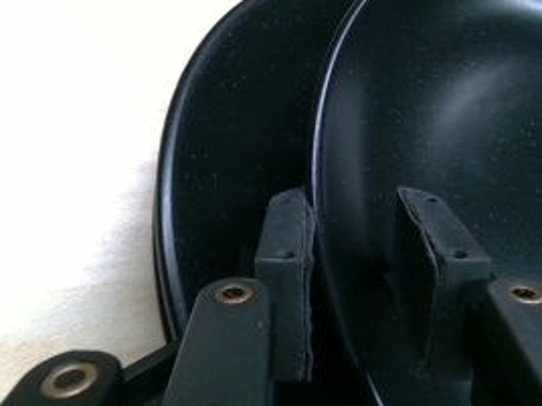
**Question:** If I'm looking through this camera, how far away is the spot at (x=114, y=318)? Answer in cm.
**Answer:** Roughly 11.5 centimetres.

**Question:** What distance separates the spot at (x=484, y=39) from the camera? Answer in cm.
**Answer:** Its depth is about 18.0 centimetres.

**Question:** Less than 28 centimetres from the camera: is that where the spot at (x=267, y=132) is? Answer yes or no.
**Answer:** Yes.

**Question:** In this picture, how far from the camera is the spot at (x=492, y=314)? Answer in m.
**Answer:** Roughly 0.064 metres.

